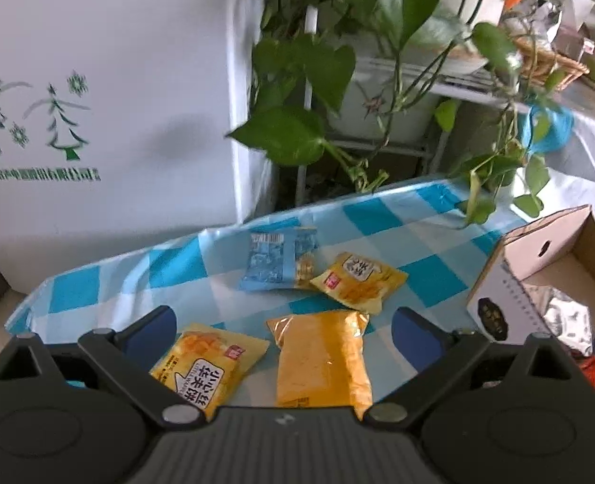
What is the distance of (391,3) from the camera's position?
176 mm

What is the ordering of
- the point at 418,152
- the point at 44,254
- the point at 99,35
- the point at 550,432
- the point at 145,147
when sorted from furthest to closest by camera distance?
the point at 418,152
the point at 44,254
the point at 145,147
the point at 99,35
the point at 550,432

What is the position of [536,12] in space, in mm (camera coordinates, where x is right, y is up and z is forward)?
(338, 311, 326)

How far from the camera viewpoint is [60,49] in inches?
9.07

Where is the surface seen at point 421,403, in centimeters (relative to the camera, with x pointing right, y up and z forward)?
(2.6, -3.4, 6.5)

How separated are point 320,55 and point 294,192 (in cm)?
39.7

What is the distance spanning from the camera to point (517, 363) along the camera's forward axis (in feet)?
0.24

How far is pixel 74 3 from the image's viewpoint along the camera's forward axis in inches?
7.88

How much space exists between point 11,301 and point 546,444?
2.756ft

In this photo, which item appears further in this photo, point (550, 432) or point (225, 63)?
point (225, 63)

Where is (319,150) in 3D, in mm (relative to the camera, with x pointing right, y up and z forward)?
(17, 66, 252)

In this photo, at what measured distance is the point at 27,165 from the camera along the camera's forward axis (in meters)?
0.32

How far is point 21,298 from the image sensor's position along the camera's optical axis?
568 mm

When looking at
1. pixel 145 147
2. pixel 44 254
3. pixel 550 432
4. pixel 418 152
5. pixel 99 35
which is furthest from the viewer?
pixel 418 152

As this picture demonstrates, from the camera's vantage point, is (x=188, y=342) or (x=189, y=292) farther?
(x=189, y=292)

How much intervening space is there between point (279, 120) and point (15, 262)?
1.813 ft

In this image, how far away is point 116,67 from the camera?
24.8 centimetres

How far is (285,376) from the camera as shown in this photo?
0.21 m

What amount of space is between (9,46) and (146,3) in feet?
0.55

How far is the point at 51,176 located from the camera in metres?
0.34

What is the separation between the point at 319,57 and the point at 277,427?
288 millimetres

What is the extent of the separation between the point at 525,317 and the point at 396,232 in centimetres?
18.7
